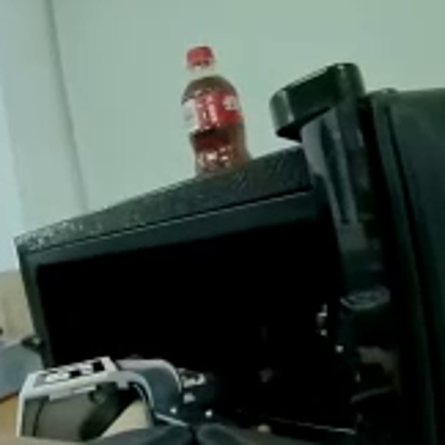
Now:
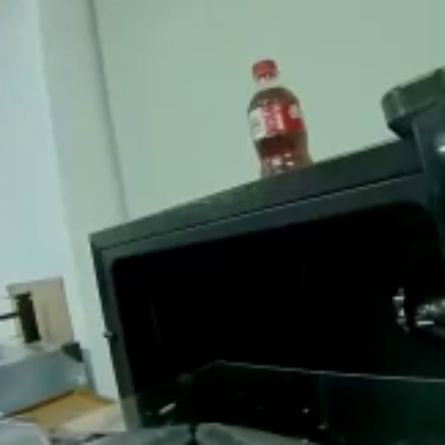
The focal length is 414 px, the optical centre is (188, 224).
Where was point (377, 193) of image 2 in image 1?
[282, 208]
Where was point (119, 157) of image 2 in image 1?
[77, 147]
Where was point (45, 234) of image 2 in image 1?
[2, 226]
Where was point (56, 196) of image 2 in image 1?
[12, 187]
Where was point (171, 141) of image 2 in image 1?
[127, 128]
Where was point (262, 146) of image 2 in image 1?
[196, 140]
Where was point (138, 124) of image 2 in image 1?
[94, 112]
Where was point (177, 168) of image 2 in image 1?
[133, 157]
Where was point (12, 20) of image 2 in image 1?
out of view
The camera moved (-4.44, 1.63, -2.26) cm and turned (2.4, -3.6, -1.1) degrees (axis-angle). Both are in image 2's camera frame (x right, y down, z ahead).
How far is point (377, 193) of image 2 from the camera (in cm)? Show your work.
Match in image 1: (282, 208)
Lens distortion: too large to triangulate
Estimated depth ~ 20.5 cm
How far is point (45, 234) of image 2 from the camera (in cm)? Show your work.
Match in image 1: (2, 226)
Lens distortion: too large to triangulate
Estimated depth ~ 133.5 cm
